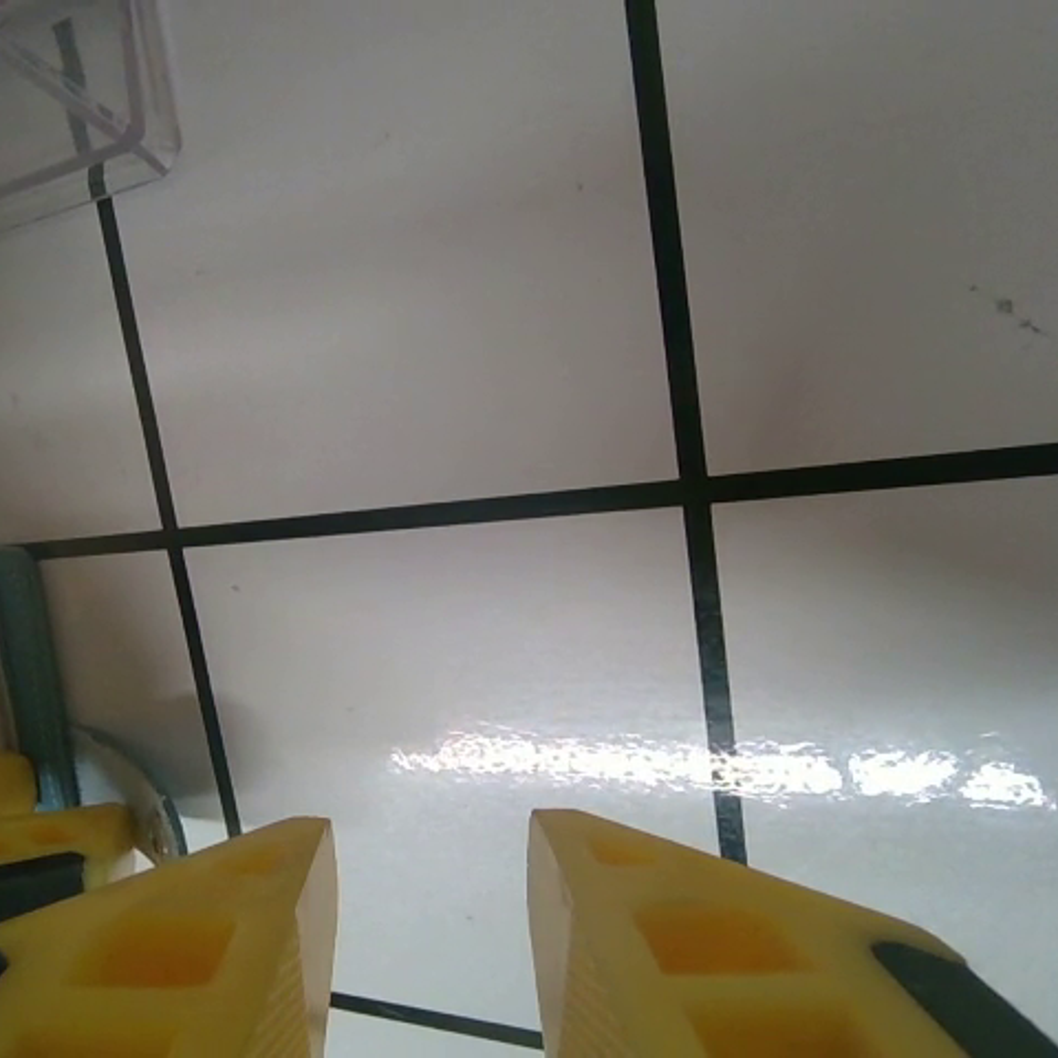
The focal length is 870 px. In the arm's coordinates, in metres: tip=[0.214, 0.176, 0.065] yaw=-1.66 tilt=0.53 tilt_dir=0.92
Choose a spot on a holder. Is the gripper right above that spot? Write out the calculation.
Holder: pixel (16, 640)
Where the gripper would land: (579, 689)
Gap right in the image ≈ -0.124 m
Gap up in the image ≈ -0.004 m
Image right, in the arm's axes = (cos(yaw), sin(yaw)) = (cos(-1.66), sin(-1.66)) = (-0.089, -0.996)
Image up, in the arm's axes = (-sin(yaw), cos(yaw)) = (0.996, -0.089)
Move = gap right × image right + gap up × image up = -0.124 × (-0.089, -0.996) + (-0.004) × (0.996, -0.089) = (0.007, 0.124) m
New position = tip + move = (0.214, 0.176) + (0.007, 0.124) = (0.221, 0.300) m
Distance to move = √(0.007² + 0.124²) = 0.124 m
Lined up (within 0.02 m)? 0.124 ≥ 0.02, so no
